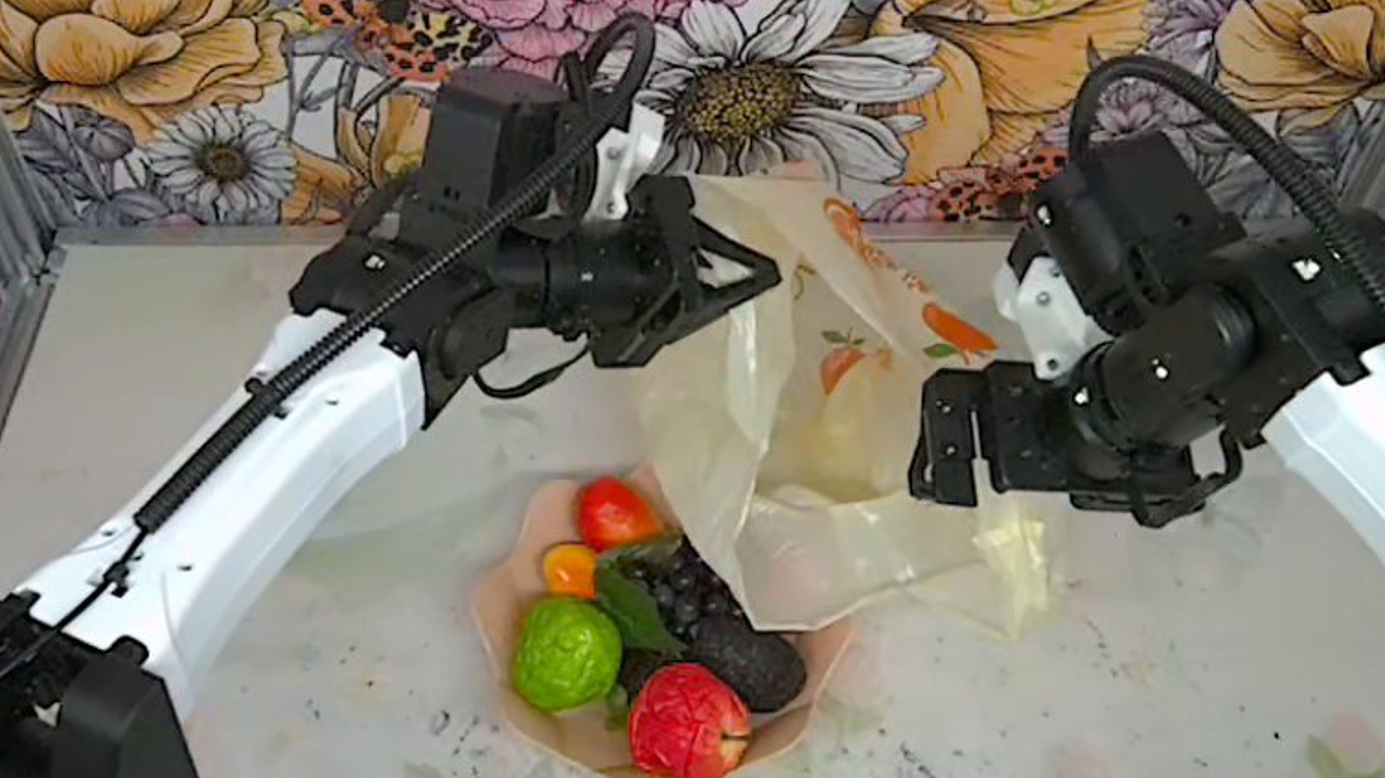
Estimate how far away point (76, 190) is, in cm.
125.9
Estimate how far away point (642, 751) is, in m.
0.854
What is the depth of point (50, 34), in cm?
113.0
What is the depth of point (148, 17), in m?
1.122
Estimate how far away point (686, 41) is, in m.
1.139
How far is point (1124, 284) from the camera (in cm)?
60.0
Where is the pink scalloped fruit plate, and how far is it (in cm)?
(512, 576), 96.7 cm
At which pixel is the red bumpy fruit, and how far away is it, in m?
(685, 725), 0.835 m
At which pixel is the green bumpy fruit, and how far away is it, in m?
(569, 653), 0.879 m
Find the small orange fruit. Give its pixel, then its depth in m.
(569, 572), 0.947 m
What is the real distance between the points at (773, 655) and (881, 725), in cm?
11.1
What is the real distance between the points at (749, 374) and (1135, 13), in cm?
56.0
